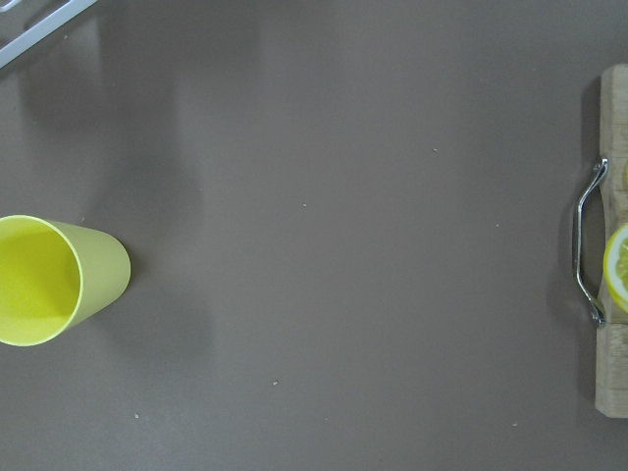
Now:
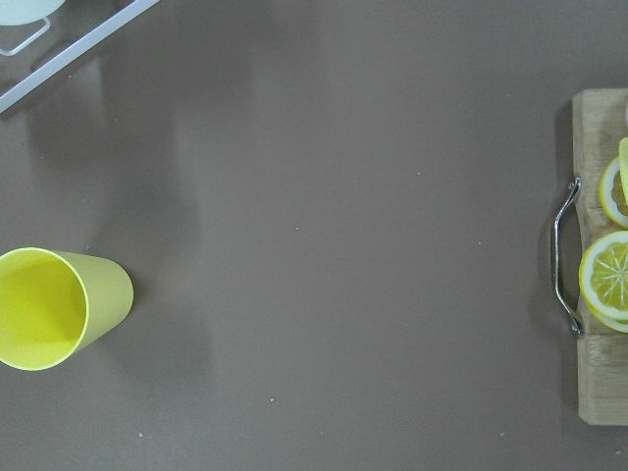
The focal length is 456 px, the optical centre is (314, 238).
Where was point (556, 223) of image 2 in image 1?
[580, 206]
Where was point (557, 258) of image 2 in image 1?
[580, 243]
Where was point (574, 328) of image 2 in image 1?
[595, 316]
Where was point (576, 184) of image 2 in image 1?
[602, 166]
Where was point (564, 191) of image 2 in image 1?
[589, 173]
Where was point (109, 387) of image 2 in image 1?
[104, 366]
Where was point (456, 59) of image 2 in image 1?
[480, 28]
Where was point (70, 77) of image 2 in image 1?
[66, 37]
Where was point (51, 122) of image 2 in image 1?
[45, 85]
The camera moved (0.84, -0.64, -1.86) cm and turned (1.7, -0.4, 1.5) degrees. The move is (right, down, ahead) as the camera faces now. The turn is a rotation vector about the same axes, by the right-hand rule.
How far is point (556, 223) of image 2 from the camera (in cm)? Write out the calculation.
Match in image 1: (580, 206)
Lens distortion: small
Corrected for the turn = (580, 206) rotated by (-1.7, 0.4, -1.5) degrees = (583, 212)
Parallax in x = 583 − 556 = 27 px
Pixels from centre = 583 − 314 = 269 px
Depth = (focal length × move right − pixels from centre × move ahead) / parallax = (456 × 0.84 − 269 × (-1.86)) / 27 = (383.04 − (-500.34)) / 27 = 883.38 / 27 = 32.7 cm
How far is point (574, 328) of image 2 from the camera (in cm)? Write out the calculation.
Match in image 1: (595, 316)
Lens distortion: small
Corrected for the turn = (595, 316) rotated by (-1.7, 0.4, -1.5) degrees = (603, 323)
Parallax in x = 603 − 574 = 29 px
Pixels from centre = 603 − 314 = 289 px
Depth = (focal length × move right − pixels from centre × move ahead) / parallax = (456 × 0.84 − 289 × (-1.86)) / 29 = (383.04 − (-537.54)) / 29 = 920.58 / 29 = 31.7 cm
